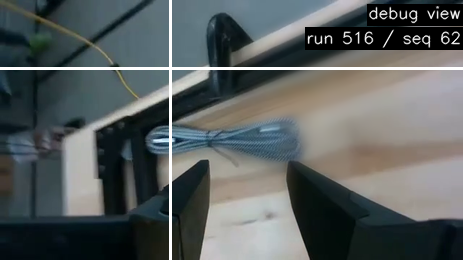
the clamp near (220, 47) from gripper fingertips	11.0 centimeters
